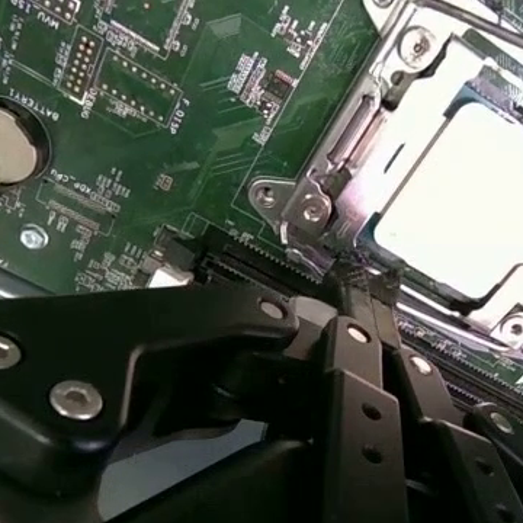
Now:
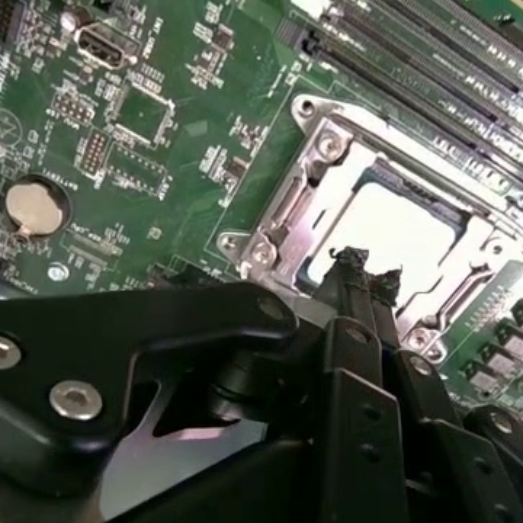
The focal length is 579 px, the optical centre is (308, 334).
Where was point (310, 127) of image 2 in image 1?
[388, 21]
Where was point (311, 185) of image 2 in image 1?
[387, 107]
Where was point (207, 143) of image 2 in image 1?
[239, 48]
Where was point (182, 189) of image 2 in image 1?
[203, 118]
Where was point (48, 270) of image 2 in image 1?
[21, 235]
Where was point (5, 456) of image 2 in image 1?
on the gripper
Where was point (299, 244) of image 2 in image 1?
[365, 195]
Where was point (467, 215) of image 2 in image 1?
out of view
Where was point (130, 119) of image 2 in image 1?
[130, 13]
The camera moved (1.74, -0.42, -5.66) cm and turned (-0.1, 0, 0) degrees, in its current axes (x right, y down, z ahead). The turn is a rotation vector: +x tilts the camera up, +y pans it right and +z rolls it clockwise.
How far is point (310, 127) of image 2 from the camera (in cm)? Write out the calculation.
In image 1: (388, 21)
Lens distortion: small
With the camera's turn undone = (388, 21) rotated by (0.1, 0, 0) degrees = (388, 20)
Disparity in y = 20 - 127 = -107 px
Pixels from centre = 20 - 334 = -314 px
Depth = (focal length * move down - pixels from centre * move ahead) / disparity = (579 * (-0.42) - (-314) * (-5.66)) / (-107) = (-243.18 - 1777.24) / (-107) = -2020.42 / (-107) = 18.9 cm
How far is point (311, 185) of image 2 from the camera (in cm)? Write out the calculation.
In image 1: (387, 107)
Lens distortion: small
With the camera's turn undone = (387, 107) rotated by (0.1, 0, 0) degrees = (387, 106)
Disparity in y = 106 - 185 = -79 px
Pixels from centre = 106 - 334 = -228 px
Depth = (focal length * move down - pixels from centre * move ahead) / disparity = (579 * (-0.42) - (-228) * (-5.66)) / (-79) = (-243.18 - 1290.48) / (-79) = -1533.66 / (-79) = 19.4 cm
